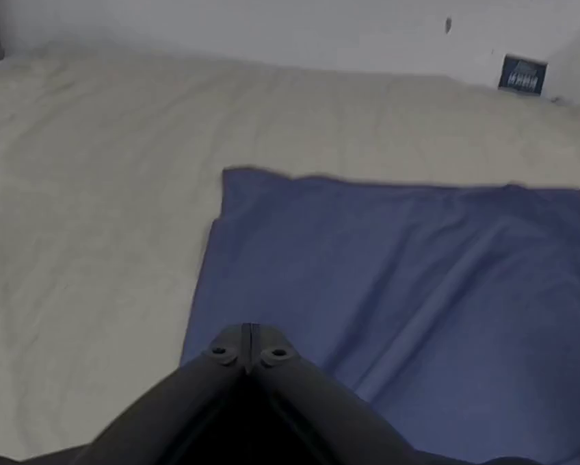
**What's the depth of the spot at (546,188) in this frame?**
Approximately 55.1 cm

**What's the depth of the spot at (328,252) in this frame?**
Approximately 43.3 cm

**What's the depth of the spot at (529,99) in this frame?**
Approximately 100.8 cm

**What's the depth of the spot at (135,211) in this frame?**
Approximately 44.6 cm

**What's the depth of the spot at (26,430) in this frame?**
Approximately 23.2 cm

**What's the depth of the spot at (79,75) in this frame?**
Approximately 81.4 cm

